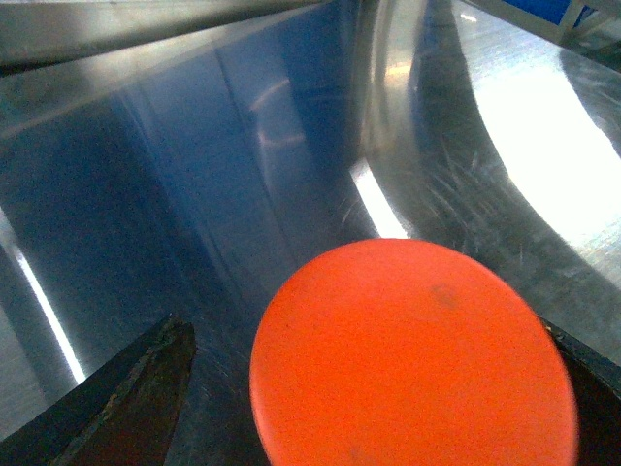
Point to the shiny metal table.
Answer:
(244, 156)

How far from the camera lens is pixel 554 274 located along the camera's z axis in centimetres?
16.4

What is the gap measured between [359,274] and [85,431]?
0.171 ft

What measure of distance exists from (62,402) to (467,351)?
7.1 cm

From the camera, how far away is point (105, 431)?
2.51 inches

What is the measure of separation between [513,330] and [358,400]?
3.0 centimetres

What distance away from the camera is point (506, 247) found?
0.574 feet

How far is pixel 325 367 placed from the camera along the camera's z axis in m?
0.067

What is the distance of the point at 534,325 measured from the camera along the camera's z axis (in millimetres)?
70

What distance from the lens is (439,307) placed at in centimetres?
7.0

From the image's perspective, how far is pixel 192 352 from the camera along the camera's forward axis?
0.097m

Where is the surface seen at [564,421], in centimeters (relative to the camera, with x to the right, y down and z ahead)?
(4.0, 2.9, 6.2)

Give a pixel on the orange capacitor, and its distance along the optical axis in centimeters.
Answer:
[412, 354], 6.6 centimeters

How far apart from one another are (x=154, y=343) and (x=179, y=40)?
361 millimetres

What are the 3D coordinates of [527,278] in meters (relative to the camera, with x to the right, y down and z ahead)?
(0.089, 0.016, 0.164)

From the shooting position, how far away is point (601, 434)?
68 mm
